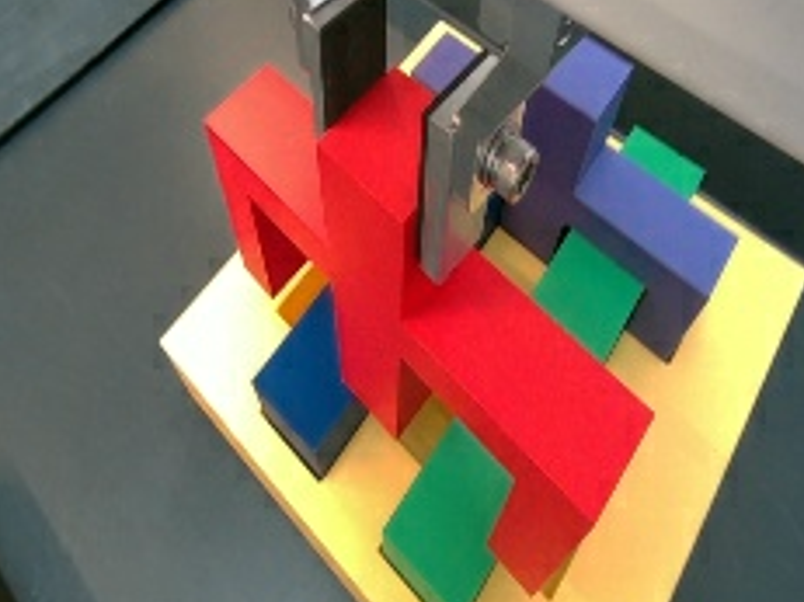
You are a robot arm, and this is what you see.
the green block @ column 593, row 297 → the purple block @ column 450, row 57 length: 11.7 centimeters
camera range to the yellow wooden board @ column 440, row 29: 33.4 centimeters
